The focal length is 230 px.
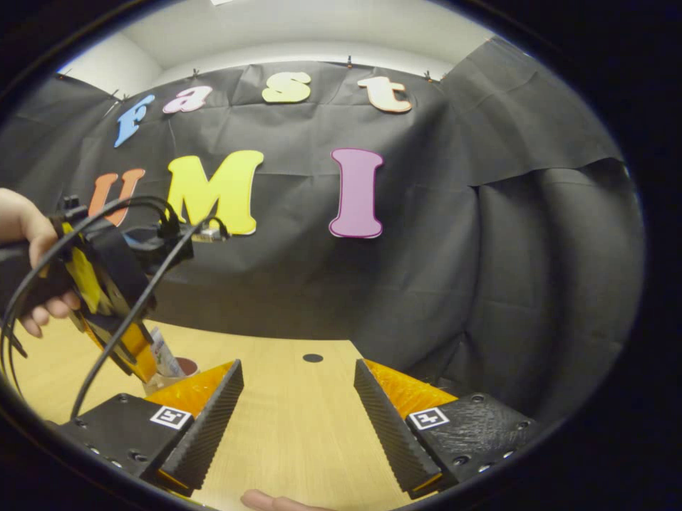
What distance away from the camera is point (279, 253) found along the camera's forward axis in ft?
2.11

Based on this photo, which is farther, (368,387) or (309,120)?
(309,120)

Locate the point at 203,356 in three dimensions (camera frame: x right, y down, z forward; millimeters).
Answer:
(-332, 289, 441)

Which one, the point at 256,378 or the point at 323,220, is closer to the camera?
the point at 256,378

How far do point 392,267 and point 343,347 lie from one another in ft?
1.03

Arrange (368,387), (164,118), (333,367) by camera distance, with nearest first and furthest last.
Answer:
(368,387) → (333,367) → (164,118)

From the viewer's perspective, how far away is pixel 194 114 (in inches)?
24.71

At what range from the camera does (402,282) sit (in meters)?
0.69

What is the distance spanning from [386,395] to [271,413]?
32.7 centimetres

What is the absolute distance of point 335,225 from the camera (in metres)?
0.64

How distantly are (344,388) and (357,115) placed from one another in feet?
3.11

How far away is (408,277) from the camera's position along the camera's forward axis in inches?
26.85

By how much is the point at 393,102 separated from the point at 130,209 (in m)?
1.11

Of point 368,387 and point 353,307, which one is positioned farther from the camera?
point 353,307

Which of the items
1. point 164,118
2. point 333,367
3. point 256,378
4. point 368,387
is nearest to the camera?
point 368,387

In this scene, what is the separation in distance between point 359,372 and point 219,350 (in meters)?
0.54

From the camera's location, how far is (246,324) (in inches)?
25.56

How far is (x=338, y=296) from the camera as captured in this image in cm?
68.4

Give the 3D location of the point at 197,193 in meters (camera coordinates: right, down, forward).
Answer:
(-0.461, -0.241, 0.619)

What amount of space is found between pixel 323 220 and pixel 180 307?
56.3 centimetres

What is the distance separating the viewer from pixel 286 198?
2.127 feet

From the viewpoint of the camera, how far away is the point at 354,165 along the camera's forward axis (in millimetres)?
632

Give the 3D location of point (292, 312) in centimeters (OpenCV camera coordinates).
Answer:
(-14.5, 20.1, 67.1)
